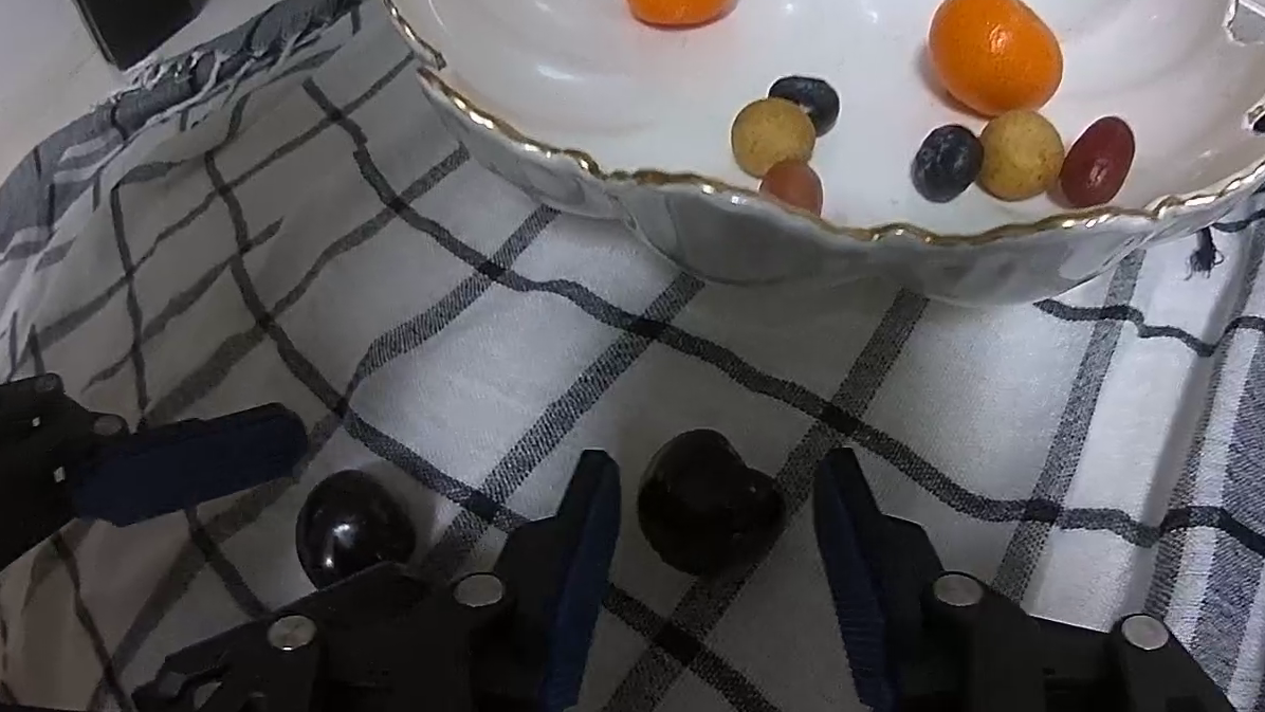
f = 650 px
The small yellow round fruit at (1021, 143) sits 6.4 inches from the camera.
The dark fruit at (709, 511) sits 4.5 inches from the camera.
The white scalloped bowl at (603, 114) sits 8.0 inches from the camera.
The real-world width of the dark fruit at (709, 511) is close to 1.1 inches.
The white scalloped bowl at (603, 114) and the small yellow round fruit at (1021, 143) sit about 5.0 inches from each other.
